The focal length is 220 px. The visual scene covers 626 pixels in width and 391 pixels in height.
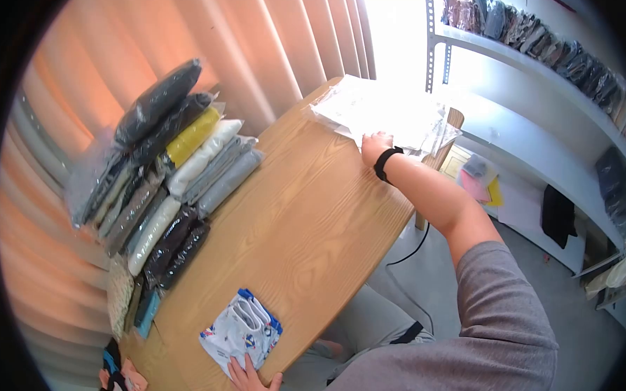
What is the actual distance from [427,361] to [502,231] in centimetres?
135.8

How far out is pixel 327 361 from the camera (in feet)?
1.83

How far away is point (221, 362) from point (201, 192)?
448 mm

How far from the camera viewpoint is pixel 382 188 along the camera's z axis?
499 mm

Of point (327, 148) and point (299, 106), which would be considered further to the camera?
point (299, 106)

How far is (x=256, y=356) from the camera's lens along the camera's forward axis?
336 mm

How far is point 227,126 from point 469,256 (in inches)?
23.48

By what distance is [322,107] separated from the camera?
2.269 ft

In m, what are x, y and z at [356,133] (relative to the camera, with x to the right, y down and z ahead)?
(0.122, -0.177, 0.588)

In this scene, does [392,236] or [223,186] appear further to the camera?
[223,186]

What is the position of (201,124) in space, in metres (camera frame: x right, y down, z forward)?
(-0.284, -0.183, 0.474)

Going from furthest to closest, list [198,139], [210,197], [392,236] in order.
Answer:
[210,197] → [198,139] → [392,236]

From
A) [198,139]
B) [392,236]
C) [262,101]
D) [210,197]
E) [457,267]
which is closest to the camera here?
[457,267]

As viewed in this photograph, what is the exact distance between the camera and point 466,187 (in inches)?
40.12

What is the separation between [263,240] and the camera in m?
0.51

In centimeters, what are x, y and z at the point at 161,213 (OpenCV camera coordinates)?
(-39.3, 4.0, 45.6)

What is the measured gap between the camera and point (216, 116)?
496mm

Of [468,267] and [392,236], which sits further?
[392,236]

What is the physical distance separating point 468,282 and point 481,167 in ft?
4.11

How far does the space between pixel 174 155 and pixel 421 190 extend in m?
0.55

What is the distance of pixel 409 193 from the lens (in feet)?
1.12

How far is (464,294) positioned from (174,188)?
61.1 cm

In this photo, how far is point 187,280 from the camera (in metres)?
0.50
